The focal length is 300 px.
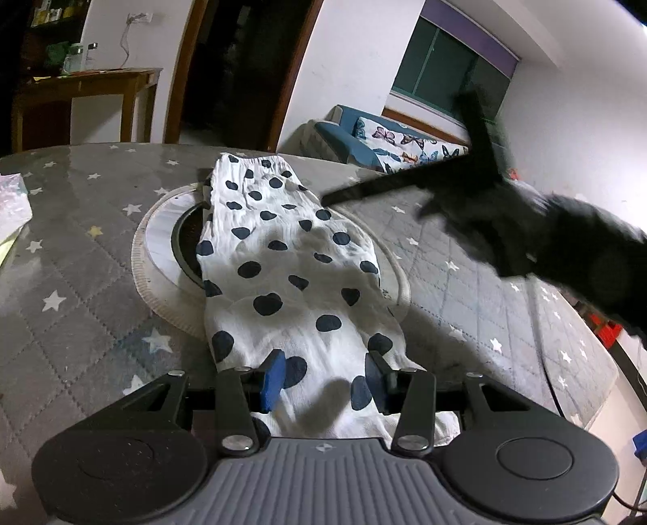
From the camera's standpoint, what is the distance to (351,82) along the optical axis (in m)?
1.931

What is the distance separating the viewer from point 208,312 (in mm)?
195

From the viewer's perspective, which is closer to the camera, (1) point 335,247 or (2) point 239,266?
(2) point 239,266

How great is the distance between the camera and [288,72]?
1750 millimetres

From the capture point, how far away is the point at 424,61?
252.0cm

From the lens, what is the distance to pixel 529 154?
279.9 centimetres

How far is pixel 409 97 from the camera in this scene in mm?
2786

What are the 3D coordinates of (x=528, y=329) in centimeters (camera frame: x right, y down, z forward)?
(28.2, 5.9, 34.6)

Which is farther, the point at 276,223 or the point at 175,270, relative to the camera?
the point at 276,223

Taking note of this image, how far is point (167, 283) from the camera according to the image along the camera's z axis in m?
0.226

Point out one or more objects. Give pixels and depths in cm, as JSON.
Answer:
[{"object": "grey star-patterned table", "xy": [81, 250], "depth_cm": 21.4}, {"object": "blue sofa", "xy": [352, 146], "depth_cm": 152.5}]

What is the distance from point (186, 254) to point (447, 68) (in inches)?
150.03

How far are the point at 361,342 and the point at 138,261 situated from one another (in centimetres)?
20.6

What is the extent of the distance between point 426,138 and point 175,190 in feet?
8.214

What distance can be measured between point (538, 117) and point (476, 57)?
105.4cm

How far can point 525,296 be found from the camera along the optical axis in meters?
0.422

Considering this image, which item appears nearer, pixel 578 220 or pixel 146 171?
pixel 578 220

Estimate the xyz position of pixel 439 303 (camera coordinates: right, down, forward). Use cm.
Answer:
(12.9, 1.9, 32.2)
